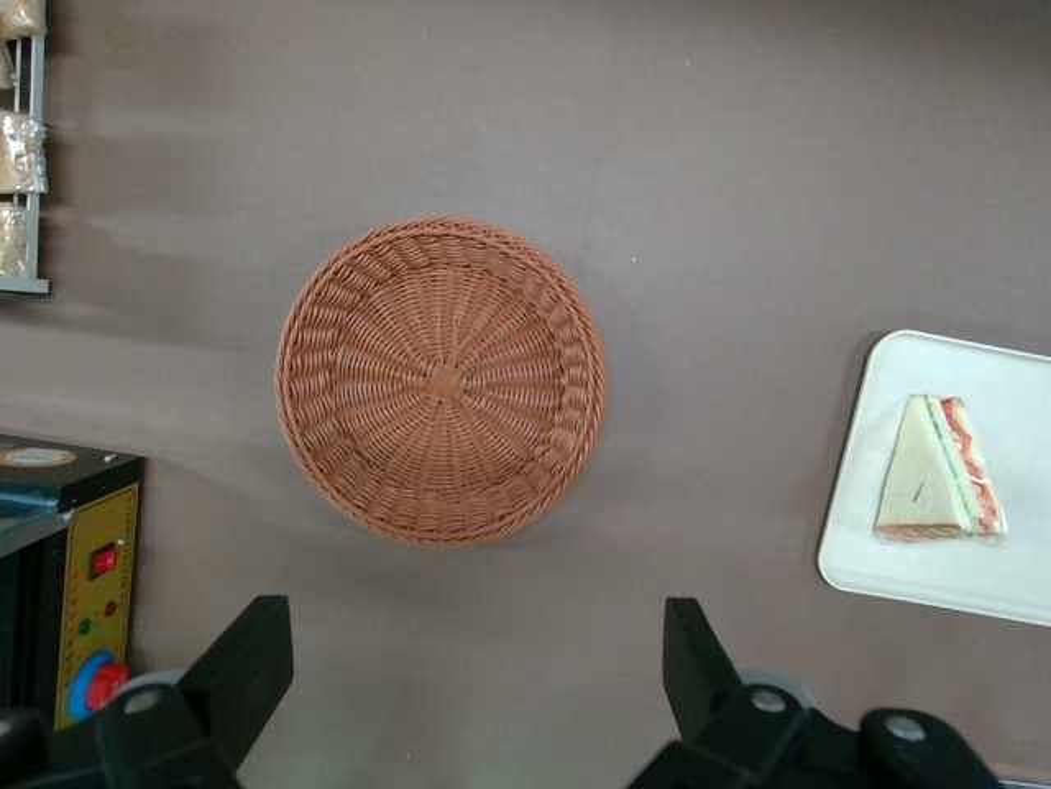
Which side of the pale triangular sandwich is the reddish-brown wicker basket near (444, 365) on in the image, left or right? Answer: left
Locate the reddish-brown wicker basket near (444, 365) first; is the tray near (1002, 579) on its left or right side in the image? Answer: right
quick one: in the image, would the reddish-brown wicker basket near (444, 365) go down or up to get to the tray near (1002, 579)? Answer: down
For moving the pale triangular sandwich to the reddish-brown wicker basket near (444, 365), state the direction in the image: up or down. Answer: up
